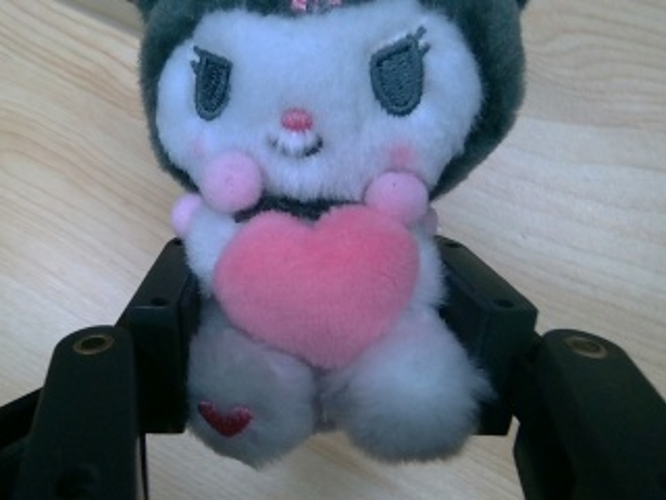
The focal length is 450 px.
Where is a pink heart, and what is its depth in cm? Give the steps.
Position in the image: (313, 280)
Opposite edges: (239, 236), (397, 315)
Span in the image = sqrt((397 - 239)**2 + (315 - 236)**2) = 177 px
True span ~ 2.9 cm
Depth = focal length * true span / span in the image = 450 * 2.9 / 177 = 7.4 cm
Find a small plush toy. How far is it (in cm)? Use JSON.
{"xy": [331, 105], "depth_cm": 7.2}
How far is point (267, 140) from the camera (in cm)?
7.5
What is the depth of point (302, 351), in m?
0.075
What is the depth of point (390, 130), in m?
0.074
